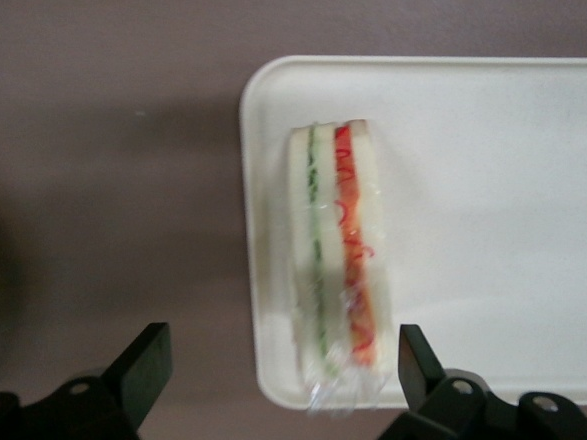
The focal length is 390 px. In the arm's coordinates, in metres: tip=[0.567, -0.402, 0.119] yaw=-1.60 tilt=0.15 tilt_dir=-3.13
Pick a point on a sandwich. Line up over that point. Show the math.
Sandwich: pixel (336, 250)
Where the gripper would land: (291, 293)
Error right in the picture ≈ 0.022 m
Error up in the picture ≈ 0.021 m
Picture right, in the arm's axes = (cos(yaw), sin(yaw)) = (cos(-1.60), sin(-1.60)) = (-0.029, -1.000)
Picture up, in the arm's axes = (-sin(yaw), cos(yaw)) = (1.000, -0.029)
Move = error right × picture right + error up × picture up = 0.022 × (-0.029, -1.000) + 0.021 × (1.000, -0.029) = (0.020, -0.023) m
Goal = tip + move = (0.567, -0.402) + (0.020, -0.023) = (0.587, -0.425) m
Length of the move = √(0.020² + (-0.023)²) = 0.030 m
Already lined up (within 0.02 m)? 0.030 ≥ 0.02, so no
